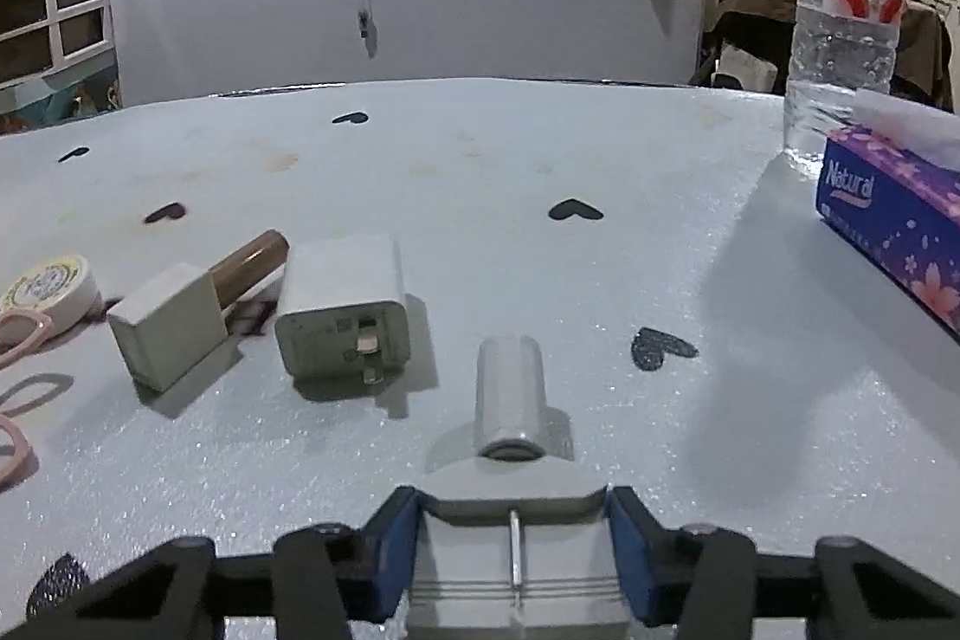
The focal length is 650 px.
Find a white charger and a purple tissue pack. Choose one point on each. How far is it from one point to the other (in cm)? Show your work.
White charger: at (345, 306), depth ≈ 19.9 cm
Purple tissue pack: at (938, 235), depth ≈ 22.8 cm
Difference across the image ≈ 23.4 cm
Depth difference = 22.8 - 19.9 = 2.9 cm
Total distance = sqrt(difference across the image^2 + depth difference^2) = sqrt(23.4^2 + 2.9^2) = 23.6 cm
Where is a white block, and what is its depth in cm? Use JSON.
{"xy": [168, 336], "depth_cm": 20.1}
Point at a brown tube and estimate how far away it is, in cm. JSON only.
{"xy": [249, 261], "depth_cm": 23.8}
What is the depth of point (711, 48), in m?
0.973
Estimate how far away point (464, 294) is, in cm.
25.4
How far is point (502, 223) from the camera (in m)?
0.302
